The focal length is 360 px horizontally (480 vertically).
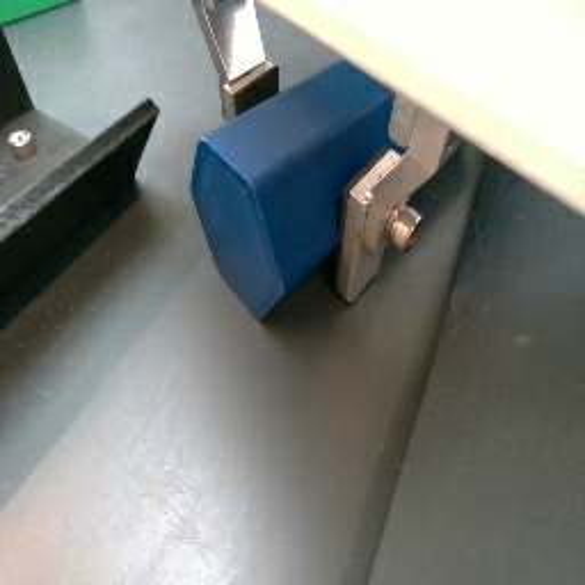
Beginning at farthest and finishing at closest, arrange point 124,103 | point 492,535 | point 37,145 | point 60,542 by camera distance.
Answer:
1. point 124,103
2. point 37,145
3. point 60,542
4. point 492,535

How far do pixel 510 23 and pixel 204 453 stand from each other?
10.6 centimetres

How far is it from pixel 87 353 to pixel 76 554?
1.94 inches

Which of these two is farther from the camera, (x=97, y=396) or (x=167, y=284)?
(x=167, y=284)

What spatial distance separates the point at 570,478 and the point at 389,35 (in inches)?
2.94

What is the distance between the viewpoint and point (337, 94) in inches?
4.99

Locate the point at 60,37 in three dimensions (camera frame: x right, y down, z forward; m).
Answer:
(-0.161, -0.136, 0.252)

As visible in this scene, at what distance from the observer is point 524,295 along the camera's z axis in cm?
10.5

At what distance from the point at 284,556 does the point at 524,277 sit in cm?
9.4

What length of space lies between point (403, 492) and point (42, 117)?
21.4 cm

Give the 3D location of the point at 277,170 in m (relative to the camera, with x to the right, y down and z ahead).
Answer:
(-0.002, -0.027, 0.106)

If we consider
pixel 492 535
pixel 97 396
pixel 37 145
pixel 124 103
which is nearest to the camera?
pixel 492 535

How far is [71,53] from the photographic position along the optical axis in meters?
0.240

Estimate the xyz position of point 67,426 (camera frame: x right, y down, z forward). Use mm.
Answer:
(-68, 31, 110)

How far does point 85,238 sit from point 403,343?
134mm

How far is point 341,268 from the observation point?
0.424 feet

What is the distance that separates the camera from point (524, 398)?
0.280ft

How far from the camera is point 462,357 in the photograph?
105 mm

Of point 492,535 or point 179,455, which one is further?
point 179,455

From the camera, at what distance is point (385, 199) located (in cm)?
10.8

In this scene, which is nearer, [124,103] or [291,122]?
[291,122]

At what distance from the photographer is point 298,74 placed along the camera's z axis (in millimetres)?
230

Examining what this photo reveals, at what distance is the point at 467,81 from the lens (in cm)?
6.4
